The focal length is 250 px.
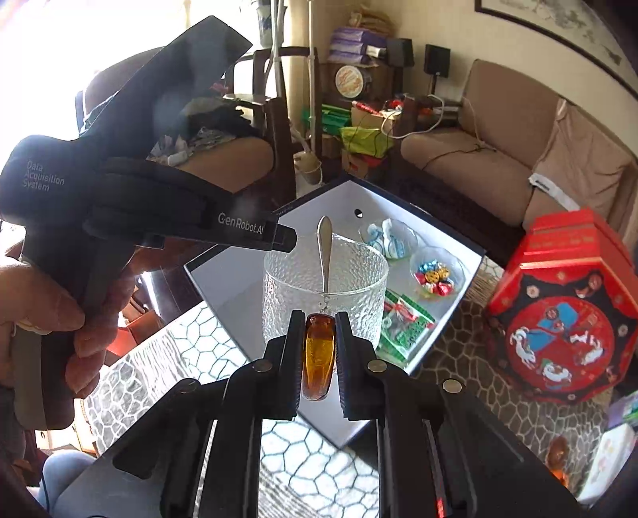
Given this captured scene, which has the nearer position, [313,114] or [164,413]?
[164,413]

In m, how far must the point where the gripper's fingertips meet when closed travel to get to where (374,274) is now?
0.061

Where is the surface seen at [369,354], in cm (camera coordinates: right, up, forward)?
(1.9, -3.7, 8.6)

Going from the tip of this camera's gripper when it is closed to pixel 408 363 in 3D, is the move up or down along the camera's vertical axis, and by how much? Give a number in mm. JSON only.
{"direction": "down", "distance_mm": 110}

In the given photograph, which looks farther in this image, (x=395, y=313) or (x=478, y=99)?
(x=478, y=99)

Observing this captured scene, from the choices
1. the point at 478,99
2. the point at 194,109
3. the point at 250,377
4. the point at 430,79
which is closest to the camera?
the point at 250,377

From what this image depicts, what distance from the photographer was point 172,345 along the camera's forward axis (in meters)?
0.329

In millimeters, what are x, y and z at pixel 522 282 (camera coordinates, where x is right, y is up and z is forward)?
(236, -30, 211)

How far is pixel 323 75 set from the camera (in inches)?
55.43

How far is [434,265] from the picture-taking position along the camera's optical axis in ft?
1.187

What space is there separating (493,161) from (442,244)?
0.850 meters

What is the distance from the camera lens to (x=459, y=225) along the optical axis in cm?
98.6

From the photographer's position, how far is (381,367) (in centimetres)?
7.5

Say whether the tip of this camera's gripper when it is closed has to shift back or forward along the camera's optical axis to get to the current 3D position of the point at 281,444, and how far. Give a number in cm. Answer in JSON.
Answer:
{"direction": "forward", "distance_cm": 11.4}

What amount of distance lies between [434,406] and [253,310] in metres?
0.348

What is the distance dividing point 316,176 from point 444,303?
39.66 inches

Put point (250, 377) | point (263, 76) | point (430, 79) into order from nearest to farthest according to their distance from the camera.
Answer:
1. point (250, 377)
2. point (263, 76)
3. point (430, 79)

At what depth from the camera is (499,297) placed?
0.816 feet

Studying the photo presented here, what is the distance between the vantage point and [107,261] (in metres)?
0.060

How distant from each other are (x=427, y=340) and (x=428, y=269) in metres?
0.113

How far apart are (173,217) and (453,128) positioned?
4.852 ft

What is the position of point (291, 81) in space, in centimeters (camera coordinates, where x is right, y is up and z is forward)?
(-16.8, 114.0, 130.4)

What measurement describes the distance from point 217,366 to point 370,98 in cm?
169.0

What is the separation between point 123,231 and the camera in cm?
5.5

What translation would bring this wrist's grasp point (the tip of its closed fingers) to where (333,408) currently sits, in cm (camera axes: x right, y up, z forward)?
(2.0, -16.2, 14.9)

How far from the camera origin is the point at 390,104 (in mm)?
1238

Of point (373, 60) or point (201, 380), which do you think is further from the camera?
point (373, 60)
